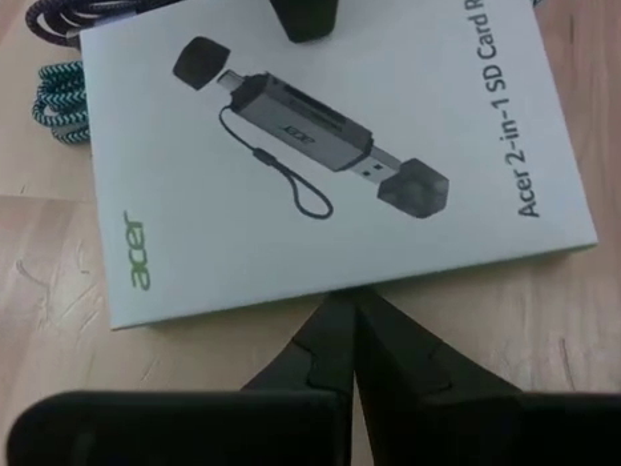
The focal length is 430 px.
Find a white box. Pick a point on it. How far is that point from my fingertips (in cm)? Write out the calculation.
Where the fingertips would meet: at (353, 302), depth ≈ 10.9 cm
White box: at (426, 68), depth ≈ 9.9 cm
Ahead = object depth - fingertip depth = 9.9 - 10.9 = -1.0 cm
Right of the fingertips ≈ 1.6 cm
Down from the fingertips ≈ -5.6 cm
Total distance = √(ahead² + right² + down²) = √((-1.0)² + 1.6² + (-5.6)²) = 5.9 cm
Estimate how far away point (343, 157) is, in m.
0.101
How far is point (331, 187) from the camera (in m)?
0.100
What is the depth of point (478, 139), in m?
0.095
